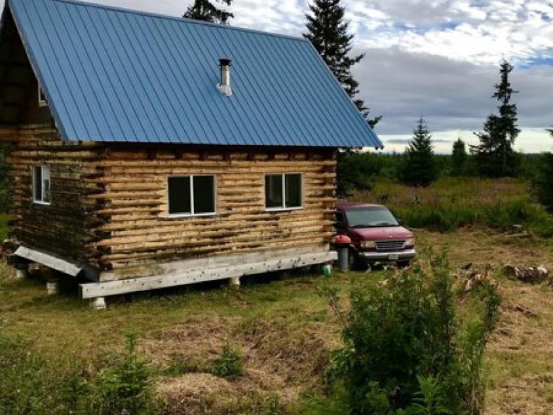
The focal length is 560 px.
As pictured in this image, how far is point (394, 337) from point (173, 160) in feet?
31.2

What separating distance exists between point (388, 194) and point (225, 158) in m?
18.8

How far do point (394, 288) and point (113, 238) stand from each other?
8.74m

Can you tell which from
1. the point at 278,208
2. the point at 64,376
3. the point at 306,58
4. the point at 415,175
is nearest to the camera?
the point at 64,376

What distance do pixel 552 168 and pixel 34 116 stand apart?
1943 centimetres

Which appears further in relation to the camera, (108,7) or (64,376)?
(108,7)

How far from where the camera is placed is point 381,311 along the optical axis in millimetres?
5474

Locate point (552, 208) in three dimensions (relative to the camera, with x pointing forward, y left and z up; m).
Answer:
(22.34, -11.36, -0.05)

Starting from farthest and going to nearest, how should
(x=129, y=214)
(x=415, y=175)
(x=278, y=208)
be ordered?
(x=415, y=175) → (x=278, y=208) → (x=129, y=214)

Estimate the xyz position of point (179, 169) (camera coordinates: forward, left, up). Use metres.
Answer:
(13.80, 2.36, 0.92)

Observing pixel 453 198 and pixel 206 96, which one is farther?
pixel 453 198

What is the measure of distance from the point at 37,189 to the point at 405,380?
1313 cm

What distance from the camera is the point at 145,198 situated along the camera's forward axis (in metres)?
13.3

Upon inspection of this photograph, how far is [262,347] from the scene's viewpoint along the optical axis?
9.41 m

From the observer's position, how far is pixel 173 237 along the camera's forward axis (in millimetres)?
13751

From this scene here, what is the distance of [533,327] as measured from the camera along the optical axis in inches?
372

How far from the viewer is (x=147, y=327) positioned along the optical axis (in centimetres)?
1111

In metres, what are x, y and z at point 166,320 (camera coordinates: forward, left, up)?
(11.64, 2.27, -2.35)

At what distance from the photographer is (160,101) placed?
1384cm

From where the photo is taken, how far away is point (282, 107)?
15820 mm

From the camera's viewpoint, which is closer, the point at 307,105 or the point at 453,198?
the point at 307,105

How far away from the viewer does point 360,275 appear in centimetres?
1590

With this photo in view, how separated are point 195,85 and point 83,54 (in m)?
2.77
